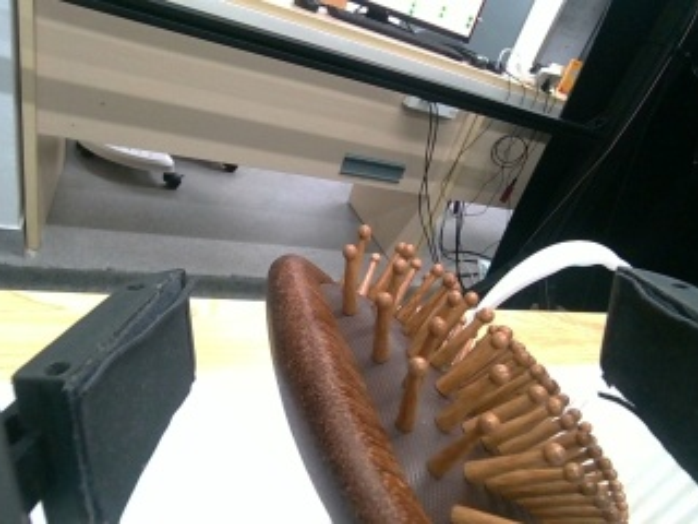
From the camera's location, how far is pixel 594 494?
75 mm

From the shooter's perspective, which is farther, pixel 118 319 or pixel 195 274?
pixel 195 274

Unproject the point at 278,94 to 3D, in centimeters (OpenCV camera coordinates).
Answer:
(-18.3, -43.1, 121.9)

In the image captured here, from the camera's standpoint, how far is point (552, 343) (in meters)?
0.438

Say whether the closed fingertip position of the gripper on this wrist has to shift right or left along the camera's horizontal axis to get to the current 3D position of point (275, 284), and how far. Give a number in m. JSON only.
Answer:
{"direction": "left", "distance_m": 0.025}

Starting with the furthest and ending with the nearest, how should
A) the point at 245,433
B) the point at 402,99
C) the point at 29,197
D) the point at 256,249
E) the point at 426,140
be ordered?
1. the point at 256,249
2. the point at 426,140
3. the point at 402,99
4. the point at 29,197
5. the point at 245,433

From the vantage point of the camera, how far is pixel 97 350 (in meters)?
0.063

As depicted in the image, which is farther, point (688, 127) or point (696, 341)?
point (688, 127)

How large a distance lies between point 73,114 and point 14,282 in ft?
1.395

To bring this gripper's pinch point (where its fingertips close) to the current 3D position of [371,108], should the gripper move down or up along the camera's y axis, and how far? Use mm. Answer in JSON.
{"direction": "up", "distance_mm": 435}

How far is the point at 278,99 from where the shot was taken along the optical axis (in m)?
1.225

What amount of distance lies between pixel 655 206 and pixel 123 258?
58.71 inches

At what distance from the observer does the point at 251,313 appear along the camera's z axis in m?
0.354

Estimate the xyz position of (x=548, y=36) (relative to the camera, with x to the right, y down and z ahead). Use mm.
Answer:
(1884, -2133, 4448)

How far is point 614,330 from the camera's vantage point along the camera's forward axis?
0.092m

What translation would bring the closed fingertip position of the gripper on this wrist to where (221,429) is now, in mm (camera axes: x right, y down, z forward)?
(-75, 78, 129)

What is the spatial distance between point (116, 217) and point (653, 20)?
5.084ft

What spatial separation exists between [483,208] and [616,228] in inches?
17.47

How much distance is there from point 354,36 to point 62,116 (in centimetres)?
72.4

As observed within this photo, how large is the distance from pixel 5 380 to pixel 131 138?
3.561ft

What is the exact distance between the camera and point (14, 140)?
1.064 metres

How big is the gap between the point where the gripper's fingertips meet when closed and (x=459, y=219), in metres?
1.616

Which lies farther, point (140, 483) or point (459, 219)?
point (459, 219)

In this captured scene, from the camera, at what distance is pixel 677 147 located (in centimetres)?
123.6

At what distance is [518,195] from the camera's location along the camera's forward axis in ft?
5.359

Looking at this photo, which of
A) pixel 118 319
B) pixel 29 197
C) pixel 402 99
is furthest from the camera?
pixel 402 99

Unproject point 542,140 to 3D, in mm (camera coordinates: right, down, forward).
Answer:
(631, -396, 1544)
